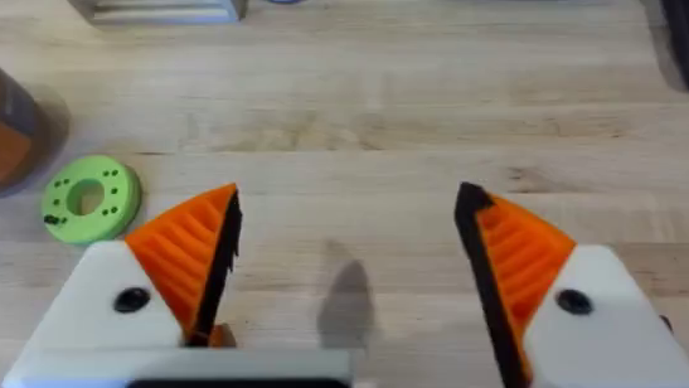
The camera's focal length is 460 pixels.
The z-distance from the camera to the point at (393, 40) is 48.9 cm.
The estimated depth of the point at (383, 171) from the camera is 44.2 cm.
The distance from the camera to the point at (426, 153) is 44.5 cm.
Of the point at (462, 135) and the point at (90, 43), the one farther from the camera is the point at (90, 43).
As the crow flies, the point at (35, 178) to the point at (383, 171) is 35.6 cm.
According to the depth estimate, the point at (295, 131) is 46.4 cm from the camera.
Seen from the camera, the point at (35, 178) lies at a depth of 47.1 cm.
